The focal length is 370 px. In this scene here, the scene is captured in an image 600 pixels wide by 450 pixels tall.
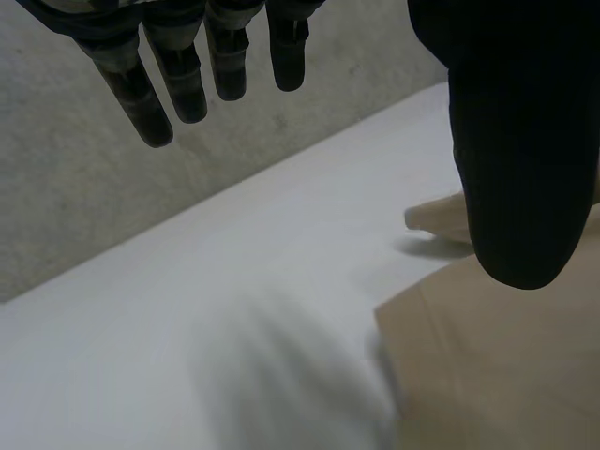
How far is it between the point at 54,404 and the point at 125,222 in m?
0.381

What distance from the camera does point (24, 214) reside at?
1.907 feet

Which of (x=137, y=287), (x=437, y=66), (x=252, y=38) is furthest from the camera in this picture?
(x=437, y=66)

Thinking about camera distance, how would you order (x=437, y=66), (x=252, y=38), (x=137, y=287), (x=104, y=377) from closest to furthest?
(x=104, y=377) < (x=137, y=287) < (x=252, y=38) < (x=437, y=66)

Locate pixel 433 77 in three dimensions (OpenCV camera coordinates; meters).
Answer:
(0.334, -0.380, 0.921)

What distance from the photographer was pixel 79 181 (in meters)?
0.606

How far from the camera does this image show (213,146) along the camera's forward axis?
2.294 feet

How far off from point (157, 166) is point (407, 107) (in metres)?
0.542

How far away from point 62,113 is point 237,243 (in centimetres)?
35.6

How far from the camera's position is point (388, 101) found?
0.871 m

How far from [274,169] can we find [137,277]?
0.343 meters

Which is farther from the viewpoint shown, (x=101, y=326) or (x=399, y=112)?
(x=399, y=112)

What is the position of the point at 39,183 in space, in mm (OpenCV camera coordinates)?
(-415, -71, 580)

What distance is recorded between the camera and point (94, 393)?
0.325m

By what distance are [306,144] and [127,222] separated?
0.390 meters

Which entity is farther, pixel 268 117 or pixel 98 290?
pixel 268 117

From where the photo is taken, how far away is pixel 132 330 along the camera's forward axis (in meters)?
0.399

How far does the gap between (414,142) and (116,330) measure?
498mm

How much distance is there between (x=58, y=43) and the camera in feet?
1.790

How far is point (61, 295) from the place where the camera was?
0.545 metres

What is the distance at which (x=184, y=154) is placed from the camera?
678 mm

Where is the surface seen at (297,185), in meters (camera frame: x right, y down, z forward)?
(-0.006, -0.073, 0.624)

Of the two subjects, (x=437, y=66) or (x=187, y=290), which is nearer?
(x=187, y=290)
